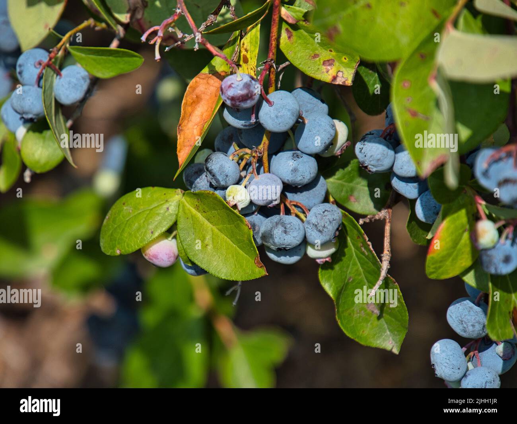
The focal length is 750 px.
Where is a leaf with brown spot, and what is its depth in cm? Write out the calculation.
Location: (202, 105)
Edge pixels: (174, 178), (234, 32)
Size in pixels = sqrt((234 - 174)^2 + (178 - 32)^2) = 158 px
Physical size ≈ 4.7 cm
Depth = focal length * physical size / size in pixels = 750 * 4.7 / 158 = 22.3 cm
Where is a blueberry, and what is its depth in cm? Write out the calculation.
Location: (258, 136)
Edge pixels: (237, 133), (284, 141)
Size in pixels = sqrt((284 - 237)^2 + (141 - 133)^2) = 48 px
Physical size ≈ 1.5 cm
Depth = focal length * physical size / size in pixels = 750 * 1.5 / 48 = 23.4 cm
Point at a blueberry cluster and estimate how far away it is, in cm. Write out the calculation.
Location: (282, 172)
Edge pixels: (242, 73), (301, 256)
Size in pixels = sqrt((301 - 242)^2 + (256 - 73)^2) = 192 px
Physical size ≈ 5.8 cm
Depth = focal length * physical size / size in pixels = 750 * 5.8 / 192 = 22.7 cm
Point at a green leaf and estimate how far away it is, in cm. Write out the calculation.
Location: (359, 282)
Edge pixels: (343, 213), (393, 352)
Size in pixels = sqrt((393 - 343)^2 + (352 - 213)^2) = 148 px
Physical size ≈ 4.8 cm
Depth = focal length * physical size / size in pixels = 750 * 4.8 / 148 = 24.3 cm
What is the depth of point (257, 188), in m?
0.219
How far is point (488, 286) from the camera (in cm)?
22.0
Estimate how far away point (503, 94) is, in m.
0.198
